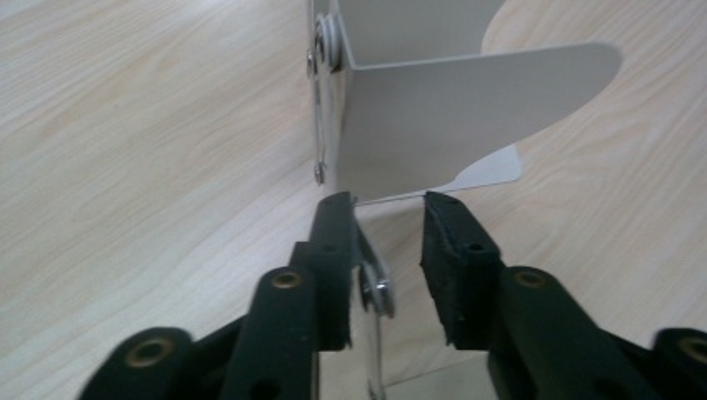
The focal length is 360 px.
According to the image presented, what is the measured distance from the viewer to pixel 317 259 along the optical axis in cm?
7.9

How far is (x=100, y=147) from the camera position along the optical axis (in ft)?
0.755

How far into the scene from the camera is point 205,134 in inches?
9.42

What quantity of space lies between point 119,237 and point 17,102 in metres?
0.116

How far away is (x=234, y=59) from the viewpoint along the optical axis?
0.256 m

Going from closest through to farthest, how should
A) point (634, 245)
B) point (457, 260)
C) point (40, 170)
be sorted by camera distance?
point (457, 260), point (40, 170), point (634, 245)

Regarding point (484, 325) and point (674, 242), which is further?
point (674, 242)

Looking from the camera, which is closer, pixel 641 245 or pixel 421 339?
pixel 421 339

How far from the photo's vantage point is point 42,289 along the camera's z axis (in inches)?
8.08

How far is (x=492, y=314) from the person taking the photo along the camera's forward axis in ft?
0.261

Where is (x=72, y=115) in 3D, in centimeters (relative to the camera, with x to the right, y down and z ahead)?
(-18.4, -5.5, 23.4)

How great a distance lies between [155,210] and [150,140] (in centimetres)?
4.8

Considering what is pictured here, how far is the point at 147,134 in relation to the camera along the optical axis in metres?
0.235

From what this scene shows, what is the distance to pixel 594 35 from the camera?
296 mm

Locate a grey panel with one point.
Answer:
(467, 107)

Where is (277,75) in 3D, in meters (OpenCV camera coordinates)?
(-0.054, -0.088, 0.256)

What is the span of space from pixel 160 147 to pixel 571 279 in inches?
11.11

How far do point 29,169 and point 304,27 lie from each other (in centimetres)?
20.3
